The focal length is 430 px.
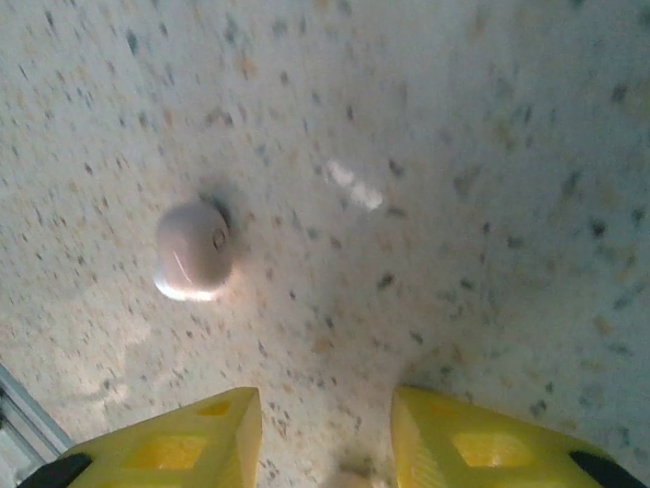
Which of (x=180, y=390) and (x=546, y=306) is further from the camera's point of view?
(x=180, y=390)

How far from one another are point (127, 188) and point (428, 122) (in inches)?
3.11

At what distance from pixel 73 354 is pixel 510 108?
0.172 metres

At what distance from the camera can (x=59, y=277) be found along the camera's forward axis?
14.6cm

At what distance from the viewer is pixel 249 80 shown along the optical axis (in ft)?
0.264

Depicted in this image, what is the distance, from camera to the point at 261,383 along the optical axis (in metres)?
0.112

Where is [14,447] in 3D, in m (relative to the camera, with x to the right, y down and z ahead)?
(-0.188, 0.124, 0.254)

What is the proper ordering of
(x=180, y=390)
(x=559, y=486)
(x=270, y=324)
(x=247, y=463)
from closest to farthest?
(x=559, y=486) → (x=247, y=463) → (x=270, y=324) → (x=180, y=390)

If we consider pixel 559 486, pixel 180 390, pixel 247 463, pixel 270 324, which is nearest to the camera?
pixel 559 486

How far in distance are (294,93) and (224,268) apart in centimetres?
4.1

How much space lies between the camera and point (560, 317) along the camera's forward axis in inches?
2.70

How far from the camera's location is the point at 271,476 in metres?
0.127

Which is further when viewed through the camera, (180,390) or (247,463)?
(180,390)

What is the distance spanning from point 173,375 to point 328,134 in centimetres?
9.5

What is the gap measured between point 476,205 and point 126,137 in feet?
0.269

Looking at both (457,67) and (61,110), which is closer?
(457,67)

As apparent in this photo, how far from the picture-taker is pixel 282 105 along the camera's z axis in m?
0.079

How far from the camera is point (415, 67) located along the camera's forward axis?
0.065 metres

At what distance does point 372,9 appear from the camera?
65 mm

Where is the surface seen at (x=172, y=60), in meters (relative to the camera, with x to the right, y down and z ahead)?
(-0.031, -0.037, 0.087)

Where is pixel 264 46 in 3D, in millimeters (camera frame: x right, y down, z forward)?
(-11, -35, 76)

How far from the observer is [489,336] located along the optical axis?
0.076 m

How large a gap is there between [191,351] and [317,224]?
0.209 feet
